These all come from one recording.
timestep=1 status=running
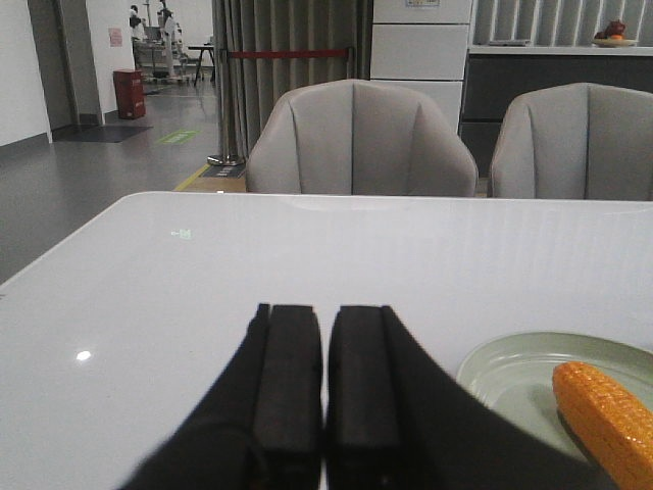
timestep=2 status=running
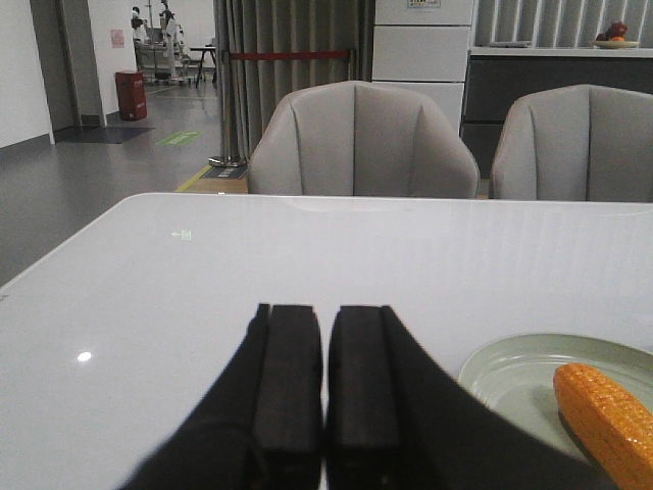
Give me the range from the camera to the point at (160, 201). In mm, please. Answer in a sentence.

Measured from the camera, the point at (160, 201) is 880 millimetres away.

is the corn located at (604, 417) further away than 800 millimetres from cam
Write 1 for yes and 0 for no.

0

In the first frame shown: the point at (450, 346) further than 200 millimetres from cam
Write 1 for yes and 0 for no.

1

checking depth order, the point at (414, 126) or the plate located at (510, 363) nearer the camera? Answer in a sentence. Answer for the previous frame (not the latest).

Between the point at (414, 126) and the plate located at (510, 363), the one more in the foreground is the plate located at (510, 363).

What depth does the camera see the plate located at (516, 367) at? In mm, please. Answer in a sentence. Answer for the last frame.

Looking through the camera, the plate located at (516, 367) is about 407 millimetres away.

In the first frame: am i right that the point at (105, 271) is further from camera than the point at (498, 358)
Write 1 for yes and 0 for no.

1

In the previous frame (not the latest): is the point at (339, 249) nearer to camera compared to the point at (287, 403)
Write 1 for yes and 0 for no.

0

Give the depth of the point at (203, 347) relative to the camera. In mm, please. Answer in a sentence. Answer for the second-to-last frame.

Along the camera's viewing axis, the point at (203, 347) is 464 millimetres out.

